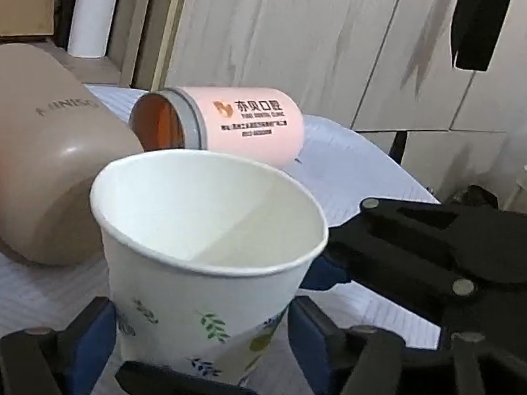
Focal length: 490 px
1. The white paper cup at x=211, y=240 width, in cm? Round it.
5
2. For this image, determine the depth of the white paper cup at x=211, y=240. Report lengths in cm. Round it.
17
